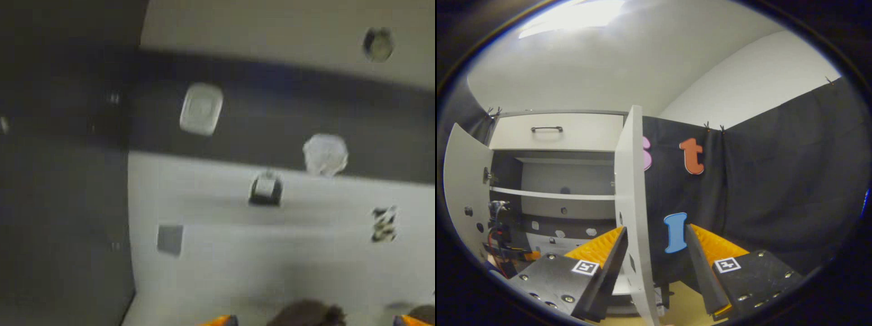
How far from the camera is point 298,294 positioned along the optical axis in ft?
1.349

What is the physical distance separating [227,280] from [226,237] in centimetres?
6.8

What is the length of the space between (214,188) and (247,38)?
0.565ft

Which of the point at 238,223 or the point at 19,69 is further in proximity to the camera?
the point at 238,223

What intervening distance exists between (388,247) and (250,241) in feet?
0.539

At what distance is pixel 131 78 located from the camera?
13.38 inches

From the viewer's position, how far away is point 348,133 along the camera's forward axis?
338 millimetres

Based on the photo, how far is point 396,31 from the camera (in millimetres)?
297

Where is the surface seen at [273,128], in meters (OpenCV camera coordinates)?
(0.054, -0.038, 0.345)

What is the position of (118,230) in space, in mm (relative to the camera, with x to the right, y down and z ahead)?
(-107, 79, 365)

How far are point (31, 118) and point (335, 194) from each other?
29.8cm

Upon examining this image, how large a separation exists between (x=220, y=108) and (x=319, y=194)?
0.472 feet

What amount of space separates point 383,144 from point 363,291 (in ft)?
0.724

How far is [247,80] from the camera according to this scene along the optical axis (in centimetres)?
33.2

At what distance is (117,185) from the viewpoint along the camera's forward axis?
0.351m

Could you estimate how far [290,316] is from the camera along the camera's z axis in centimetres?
26.8

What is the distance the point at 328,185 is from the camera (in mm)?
359

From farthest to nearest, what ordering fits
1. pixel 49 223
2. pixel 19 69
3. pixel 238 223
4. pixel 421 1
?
1. pixel 238 223
2. pixel 421 1
3. pixel 49 223
4. pixel 19 69

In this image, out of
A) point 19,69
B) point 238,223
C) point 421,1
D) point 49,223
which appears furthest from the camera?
point 238,223

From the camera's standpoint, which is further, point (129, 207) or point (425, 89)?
point (129, 207)

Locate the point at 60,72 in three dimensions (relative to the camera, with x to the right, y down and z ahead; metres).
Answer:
(-0.102, -0.062, 0.205)

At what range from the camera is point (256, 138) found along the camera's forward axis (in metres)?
0.350
